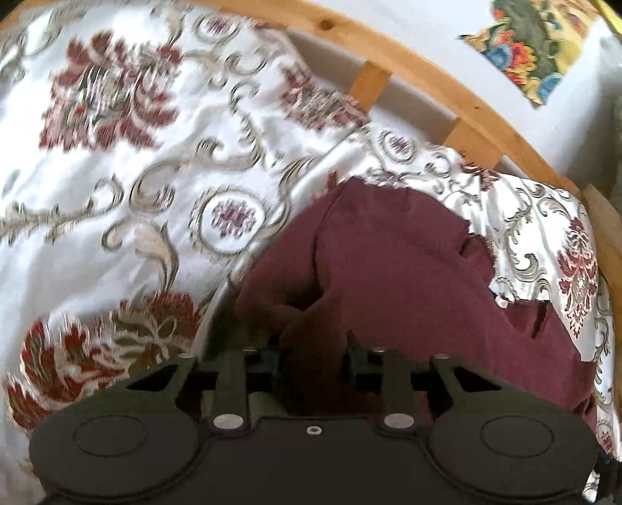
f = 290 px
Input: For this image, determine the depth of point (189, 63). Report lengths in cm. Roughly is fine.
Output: Approximately 26 cm.
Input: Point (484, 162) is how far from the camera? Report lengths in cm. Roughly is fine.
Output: Approximately 45 cm.
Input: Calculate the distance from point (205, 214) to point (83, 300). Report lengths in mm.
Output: Approximately 112 mm.
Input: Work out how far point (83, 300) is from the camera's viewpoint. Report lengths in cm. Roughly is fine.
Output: Approximately 14 cm.
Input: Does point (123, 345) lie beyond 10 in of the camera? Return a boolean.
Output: False
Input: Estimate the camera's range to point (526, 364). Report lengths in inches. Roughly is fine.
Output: Approximately 9 in.
